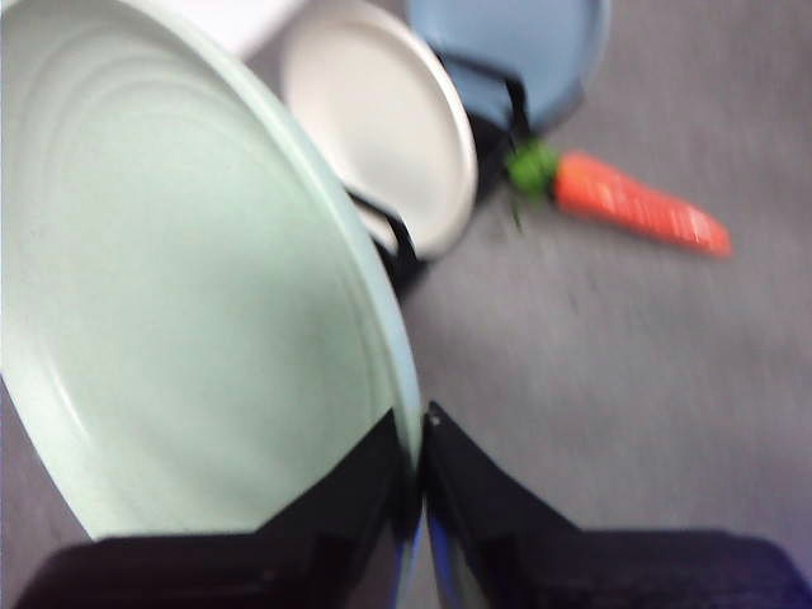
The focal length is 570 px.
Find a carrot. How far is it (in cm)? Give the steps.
Position in the image: (588, 189)
Opposite edges: (513, 153), (728, 254)
Size in pixels = √((728 - 513)² + (254 - 153)²) = 238 px
True size ≈ 18.6 cm
Distance from the camera = focal length · true size / size in pixels = 570 · 18.6 / 238 = 44.5 cm
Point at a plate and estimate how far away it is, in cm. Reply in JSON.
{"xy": [204, 335], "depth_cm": 17.6}
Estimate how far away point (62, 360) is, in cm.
21.9
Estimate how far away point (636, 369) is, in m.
0.415
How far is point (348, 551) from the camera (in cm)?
7.0
